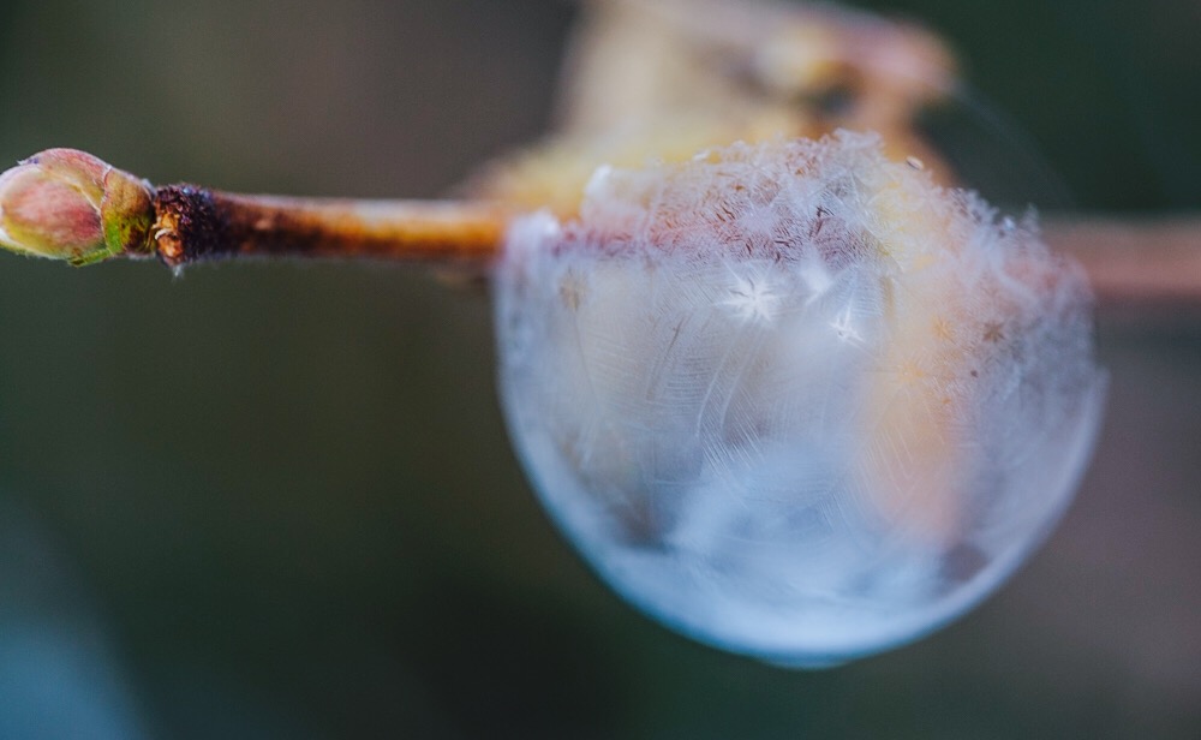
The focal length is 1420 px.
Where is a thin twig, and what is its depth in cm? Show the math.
Pixel: (321, 228)
Opposite edges: (155, 225), (501, 232)
Size in pixels = sqrt((501 - 155)^2 + (232 - 225)^2) = 346 px
Physical size: about 1.7 cm
Distance = focal length * physical size / size in pixels = 1420 * 1.7 / 346 = 7.0 cm
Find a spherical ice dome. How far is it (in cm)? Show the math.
Pixel: (798, 392)
Opposite edges: (500, 339), (1091, 445)
Size in pixels = sqrt((1091 - 500)^2 + (445 - 339)^2) = 600 px
Physical size: about 3.0 cm
Distance = focal length * physical size / size in pixels = 1420 * 3.0 / 600 = 7.1 cm
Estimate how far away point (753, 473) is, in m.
0.070
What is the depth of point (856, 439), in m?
0.070
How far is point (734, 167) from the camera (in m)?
0.070
